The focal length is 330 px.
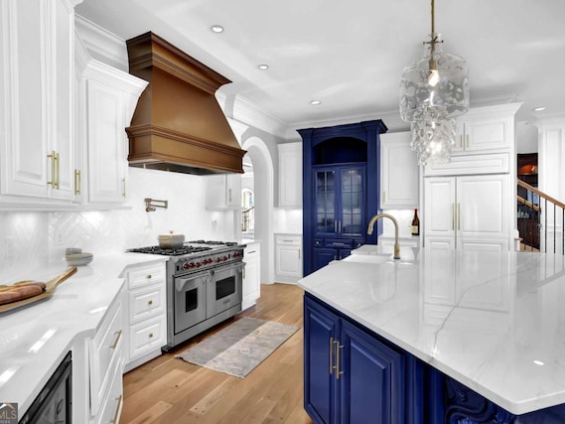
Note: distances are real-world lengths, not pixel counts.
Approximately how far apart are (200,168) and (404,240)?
3184mm

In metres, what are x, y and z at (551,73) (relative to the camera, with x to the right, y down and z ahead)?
(3.02, -1.55, 3.85)

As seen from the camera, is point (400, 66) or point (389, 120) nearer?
point (400, 66)

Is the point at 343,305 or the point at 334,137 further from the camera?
the point at 334,137

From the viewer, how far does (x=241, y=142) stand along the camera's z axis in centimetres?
495

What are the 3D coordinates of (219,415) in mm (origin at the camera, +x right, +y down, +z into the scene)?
(-410, 1330, 2166)

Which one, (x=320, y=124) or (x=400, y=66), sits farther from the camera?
(x=320, y=124)

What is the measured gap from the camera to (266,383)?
101 inches

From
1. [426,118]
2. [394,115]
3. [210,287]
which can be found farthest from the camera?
[394,115]

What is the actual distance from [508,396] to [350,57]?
327 centimetres

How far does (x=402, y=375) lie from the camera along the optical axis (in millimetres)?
1210

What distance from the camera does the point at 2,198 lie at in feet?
3.98

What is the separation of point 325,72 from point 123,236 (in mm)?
2780

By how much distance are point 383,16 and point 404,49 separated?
2.10 feet

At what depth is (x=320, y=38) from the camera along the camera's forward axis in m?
2.99

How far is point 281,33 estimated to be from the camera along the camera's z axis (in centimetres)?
290

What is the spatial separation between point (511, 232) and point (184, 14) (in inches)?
176

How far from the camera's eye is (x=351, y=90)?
4359mm

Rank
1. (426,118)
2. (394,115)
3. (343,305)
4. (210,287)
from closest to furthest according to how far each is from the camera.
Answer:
(343,305)
(426,118)
(210,287)
(394,115)

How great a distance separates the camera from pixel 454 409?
107cm

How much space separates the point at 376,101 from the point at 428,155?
2121 mm

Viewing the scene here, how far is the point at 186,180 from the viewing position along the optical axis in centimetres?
400

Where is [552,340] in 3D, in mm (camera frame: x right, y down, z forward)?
(854, 406, 1084)
